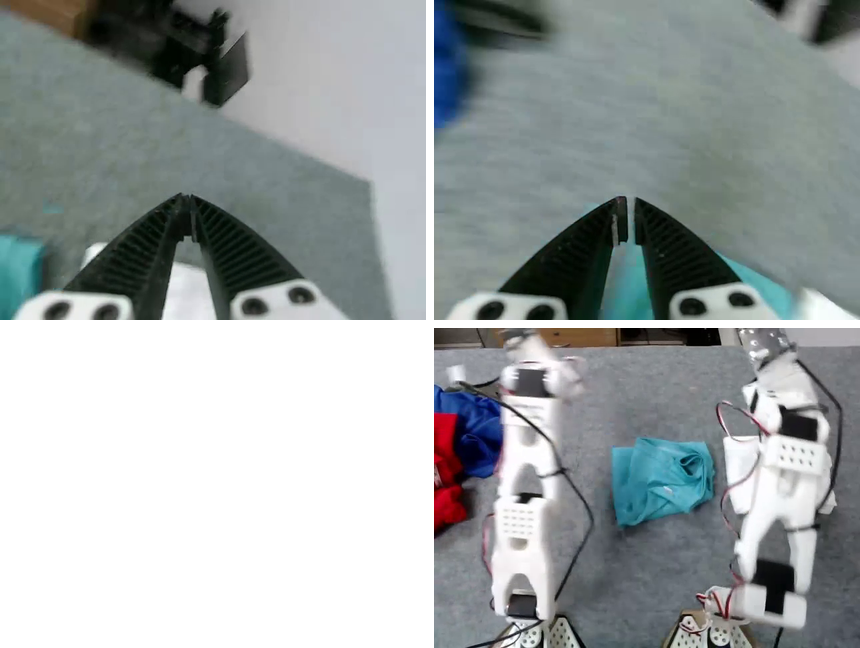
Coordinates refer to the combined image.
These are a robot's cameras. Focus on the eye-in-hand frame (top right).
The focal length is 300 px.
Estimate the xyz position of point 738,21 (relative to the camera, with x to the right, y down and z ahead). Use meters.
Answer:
(0.090, -0.124, 0.276)

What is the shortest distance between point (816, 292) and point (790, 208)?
84 mm

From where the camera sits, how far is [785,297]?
0.28m

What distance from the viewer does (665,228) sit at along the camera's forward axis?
0.351 feet

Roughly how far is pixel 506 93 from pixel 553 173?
0.231ft

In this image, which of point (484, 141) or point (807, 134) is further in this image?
point (807, 134)

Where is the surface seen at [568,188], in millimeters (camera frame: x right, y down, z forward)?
(-57, 25, 243)

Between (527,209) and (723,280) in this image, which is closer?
(723,280)

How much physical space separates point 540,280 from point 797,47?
30.9 centimetres

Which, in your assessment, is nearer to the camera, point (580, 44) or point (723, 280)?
point (723, 280)

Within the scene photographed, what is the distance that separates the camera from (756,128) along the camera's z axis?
281 mm

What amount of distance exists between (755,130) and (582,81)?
0.16 m

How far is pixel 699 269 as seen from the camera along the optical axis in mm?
87

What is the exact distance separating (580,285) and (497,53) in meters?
0.20

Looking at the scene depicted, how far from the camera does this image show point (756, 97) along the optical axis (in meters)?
0.28

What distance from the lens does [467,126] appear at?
22.3 centimetres

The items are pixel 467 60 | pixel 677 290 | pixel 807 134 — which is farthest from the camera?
pixel 807 134

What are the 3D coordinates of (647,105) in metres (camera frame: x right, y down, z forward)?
(0.007, -0.044, 0.256)

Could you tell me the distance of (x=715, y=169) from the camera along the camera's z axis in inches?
10.59

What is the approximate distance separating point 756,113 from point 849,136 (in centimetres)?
11.3

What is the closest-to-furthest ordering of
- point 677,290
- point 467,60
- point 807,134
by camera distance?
point 677,290, point 467,60, point 807,134

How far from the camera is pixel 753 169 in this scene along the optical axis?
279 millimetres

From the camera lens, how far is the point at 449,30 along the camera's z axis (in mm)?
201
